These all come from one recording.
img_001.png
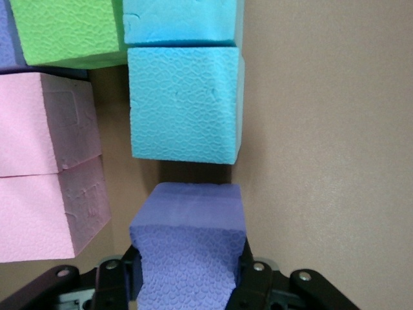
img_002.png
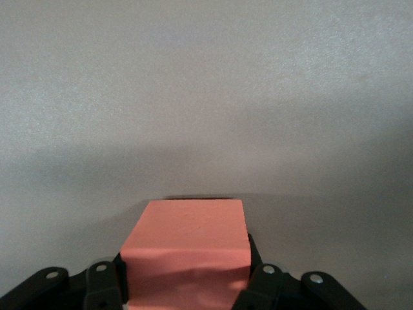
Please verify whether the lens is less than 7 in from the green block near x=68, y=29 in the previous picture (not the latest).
yes
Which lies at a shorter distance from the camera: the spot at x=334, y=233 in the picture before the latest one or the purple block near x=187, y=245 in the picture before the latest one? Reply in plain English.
The purple block near x=187, y=245 in the picture before the latest one is nearer the lens.
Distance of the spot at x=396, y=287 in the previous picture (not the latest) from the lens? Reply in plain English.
That's 7.7 in.
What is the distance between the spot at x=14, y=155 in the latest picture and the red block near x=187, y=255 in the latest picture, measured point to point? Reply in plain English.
The distance is about 6.1 in.
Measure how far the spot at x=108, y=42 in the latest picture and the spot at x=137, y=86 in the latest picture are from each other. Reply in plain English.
Straight line: 1.3 in.
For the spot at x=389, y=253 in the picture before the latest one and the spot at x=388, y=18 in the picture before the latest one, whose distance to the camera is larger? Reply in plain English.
The spot at x=389, y=253 in the picture before the latest one lies farther out.
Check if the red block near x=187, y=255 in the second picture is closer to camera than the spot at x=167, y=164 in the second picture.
yes
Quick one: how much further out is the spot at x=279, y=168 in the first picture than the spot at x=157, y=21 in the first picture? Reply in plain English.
Looks like 2.5 in.
